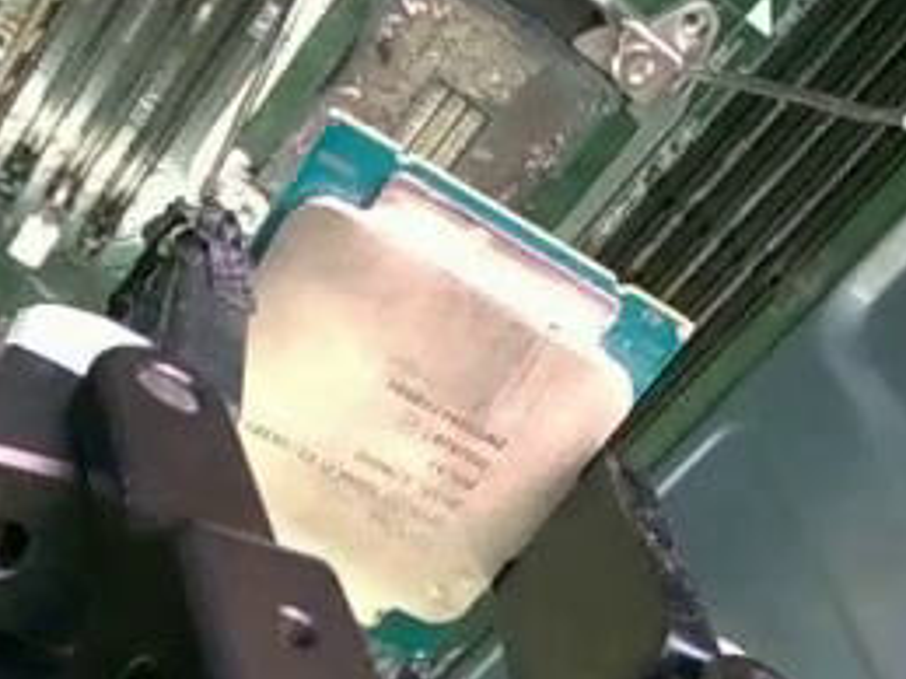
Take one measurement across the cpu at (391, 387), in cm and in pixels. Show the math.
Actual size ≈ 4.0 cm
Edges: (256, 303), (562, 493)
Apparent size = √((562 − 256)² + (493 − 303)²) = 360 px
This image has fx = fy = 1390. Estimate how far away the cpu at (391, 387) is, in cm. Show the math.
Distance = focal length × actual size ÷ apparent size = 1390 × 4.0 ÷ 360 = 15.4 cm
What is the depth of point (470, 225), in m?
0.145
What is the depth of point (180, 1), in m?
0.270
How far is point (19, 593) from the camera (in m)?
0.109
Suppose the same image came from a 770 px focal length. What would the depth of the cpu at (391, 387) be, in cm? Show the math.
Distance = focal length × actual size ÷ apparent size = 770 × 4.0 ÷ 360 = 8.6 cm
